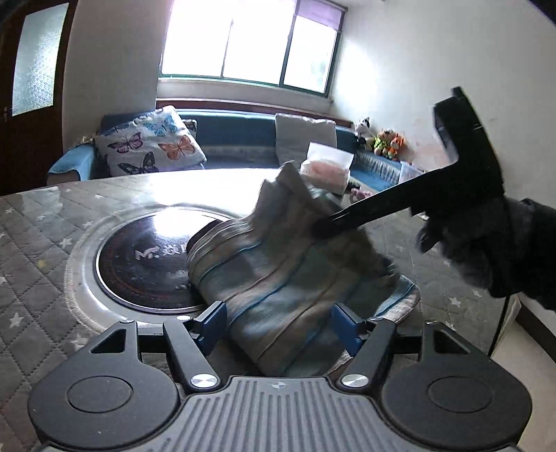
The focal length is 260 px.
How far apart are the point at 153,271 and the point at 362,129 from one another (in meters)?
2.588

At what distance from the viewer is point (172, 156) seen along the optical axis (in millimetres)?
1381

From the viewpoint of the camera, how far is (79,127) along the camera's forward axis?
1312 mm

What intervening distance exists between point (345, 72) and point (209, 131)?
191.5 cm

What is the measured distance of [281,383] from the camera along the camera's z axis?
6.2cm

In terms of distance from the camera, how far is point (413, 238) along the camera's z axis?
50.8 cm

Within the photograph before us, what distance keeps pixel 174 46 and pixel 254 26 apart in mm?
876

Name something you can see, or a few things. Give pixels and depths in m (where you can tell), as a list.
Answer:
- bright window [250, 45]
- plain pale cushion [306, 139]
- table [42, 243]
- butterfly-print cushion [149, 146]: 1.305 m
- dark round hotplate [139, 264]: 0.304 m
- blue bench [236, 139]: 1.860 m

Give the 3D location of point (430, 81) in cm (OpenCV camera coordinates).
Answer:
(130.7, -142.2, 164.7)

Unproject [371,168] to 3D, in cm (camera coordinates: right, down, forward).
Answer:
(84.3, -70.8, 223.6)

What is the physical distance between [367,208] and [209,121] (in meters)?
1.850

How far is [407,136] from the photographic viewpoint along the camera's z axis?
6.662 ft

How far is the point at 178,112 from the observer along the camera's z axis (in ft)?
5.316

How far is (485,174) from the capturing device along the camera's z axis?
13.6 centimetres

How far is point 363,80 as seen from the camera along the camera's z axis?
2305mm

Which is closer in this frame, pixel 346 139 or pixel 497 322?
pixel 497 322

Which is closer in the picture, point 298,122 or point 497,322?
point 497,322

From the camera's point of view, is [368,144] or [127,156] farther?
[368,144]
